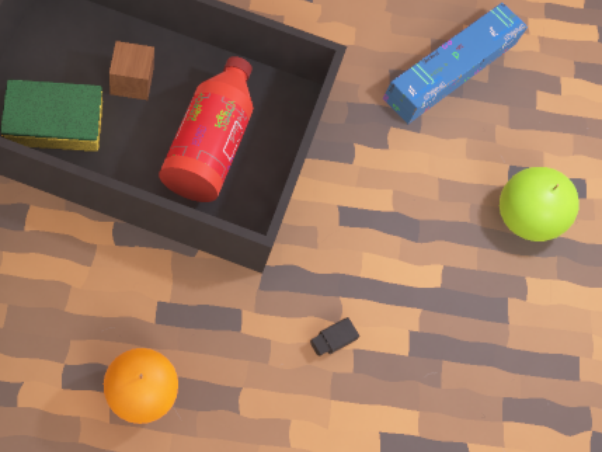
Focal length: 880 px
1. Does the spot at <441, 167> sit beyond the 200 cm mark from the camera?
No
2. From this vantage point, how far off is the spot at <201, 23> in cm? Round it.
101
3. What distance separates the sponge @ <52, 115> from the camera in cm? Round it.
94
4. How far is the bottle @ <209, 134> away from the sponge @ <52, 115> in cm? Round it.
18
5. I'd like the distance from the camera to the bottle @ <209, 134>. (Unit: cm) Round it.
92
